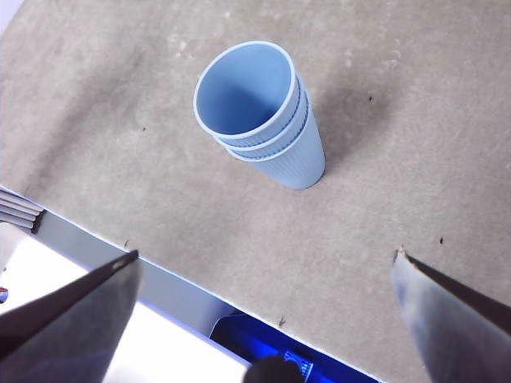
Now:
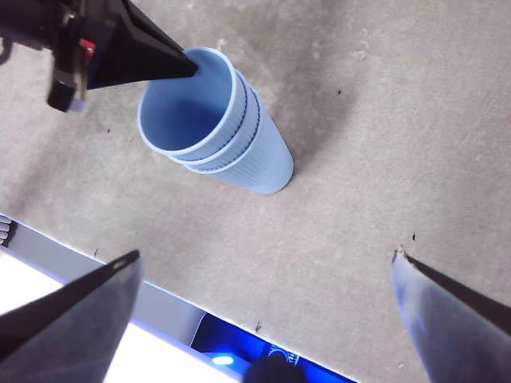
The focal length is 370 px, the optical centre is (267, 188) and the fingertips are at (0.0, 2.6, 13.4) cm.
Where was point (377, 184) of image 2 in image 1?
[406, 188]
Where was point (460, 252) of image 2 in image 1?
[487, 257]
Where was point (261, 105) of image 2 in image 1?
[309, 103]
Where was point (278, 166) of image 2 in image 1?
[313, 165]
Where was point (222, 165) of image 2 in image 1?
[267, 155]
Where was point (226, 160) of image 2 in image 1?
[271, 150]
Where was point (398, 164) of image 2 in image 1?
[427, 169]
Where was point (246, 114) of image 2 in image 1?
[297, 109]
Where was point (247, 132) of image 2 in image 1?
[296, 126]
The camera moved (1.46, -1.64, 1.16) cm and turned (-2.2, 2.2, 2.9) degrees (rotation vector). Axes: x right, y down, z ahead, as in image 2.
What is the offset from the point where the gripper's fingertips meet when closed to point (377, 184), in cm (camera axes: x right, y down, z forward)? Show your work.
In image 1: (406, 188)
Lens distortion: small
Corrected for the turn = (406, 188) rotated by (2.2, -2.2, -2.9) degrees = (390, 167)
Disparity in y = 167 - 184 = -17 px
Pixels from centre = 167 - 188 = -21 px
Depth = (focal length * move down - pixels from centre * move ahead) / disparity = (370 * (-1.64) - (-21) * 1.16) / (-17) = (-606.8 - (-24.36)) / (-17) = -582.44 / (-17) = 34.3 cm
Right of the camera = (x - centre x) * depth / focal length = (377 - 267) * 34.3 / 370 = 10.2 cm
Down from the camera = (y - centre y) * depth / focal length = (184 - 188) * 34.3 / 370 = -0.4 cm
Offset = (right, down, depth) - fingertips = (10.2, -0.4, 34.3) - (0.0, 2.6, 13.4) = (10.2, -3.0, 20.9) cm
Between the fingers? no
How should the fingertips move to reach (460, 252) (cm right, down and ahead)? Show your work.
In image 1: (487, 257)
Lens distortion: small
Corrected for the turn = (487, 257) rotated by (2.2, -2.2, -2.9) degrees = (470, 231)
Disparity in y = 231 - 252 = -21 px
Pixels from centre = 231 - 188 = 43 px
Depth = (focal length * move down - pixels from centre * move ahead) / disparity = (370 * (-1.64) - 43 * 1.16) / (-21) = (-606.8 - 49.88) / (-21) = -656.68 / (-21) = 31.3 cm
Right of the camera ≈ 16.1 cm
Down from the camera ≈ 5.4 cm
Offset = (right, down, depth) - fingertips = (16.1, 5.4, 31.3) - (0.0, 2.6, 13.4) = (16.1, 2.8, 17.9) cm
Between the fingers? no
